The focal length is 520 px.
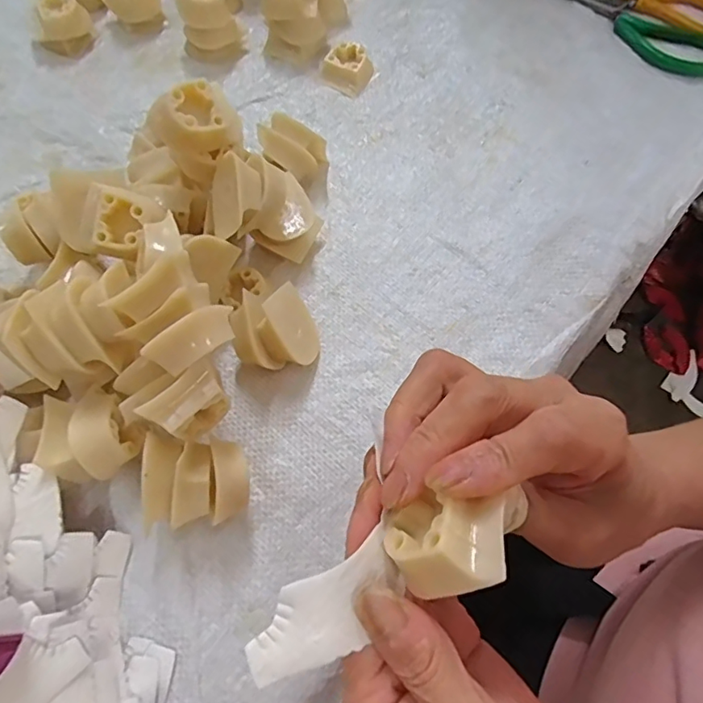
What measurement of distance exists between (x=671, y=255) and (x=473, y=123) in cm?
97.2

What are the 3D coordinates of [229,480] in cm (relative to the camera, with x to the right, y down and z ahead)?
(-6.0, 6.4, 25.8)

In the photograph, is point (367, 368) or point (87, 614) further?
point (367, 368)

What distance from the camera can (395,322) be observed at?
34.2cm

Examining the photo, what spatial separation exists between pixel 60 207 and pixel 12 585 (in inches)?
7.89

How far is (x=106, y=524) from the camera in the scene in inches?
11.21

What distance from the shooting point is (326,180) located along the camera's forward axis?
15.27 inches

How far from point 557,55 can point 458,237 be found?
0.702 ft

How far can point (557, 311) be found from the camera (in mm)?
346

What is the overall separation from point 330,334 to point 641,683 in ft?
0.798

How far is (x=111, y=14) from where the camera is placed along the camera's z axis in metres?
0.457

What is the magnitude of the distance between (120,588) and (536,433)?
0.229 m

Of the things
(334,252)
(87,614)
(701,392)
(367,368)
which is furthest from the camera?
(701,392)

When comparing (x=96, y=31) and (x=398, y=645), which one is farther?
(x=96, y=31)

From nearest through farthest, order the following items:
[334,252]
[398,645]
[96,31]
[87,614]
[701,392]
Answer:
[398,645], [87,614], [334,252], [96,31], [701,392]

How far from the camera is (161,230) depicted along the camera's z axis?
27.5 cm

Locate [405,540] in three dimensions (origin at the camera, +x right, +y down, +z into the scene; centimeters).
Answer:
(1.8, 6.1, 17.0)

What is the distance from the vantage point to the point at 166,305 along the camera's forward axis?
9.26 inches

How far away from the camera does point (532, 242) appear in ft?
1.196

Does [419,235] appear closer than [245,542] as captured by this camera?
No

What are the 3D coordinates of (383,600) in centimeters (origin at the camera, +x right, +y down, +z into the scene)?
(1.0, 7.7, 16.1)

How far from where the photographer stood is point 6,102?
412mm

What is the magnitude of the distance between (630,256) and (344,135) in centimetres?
22.8
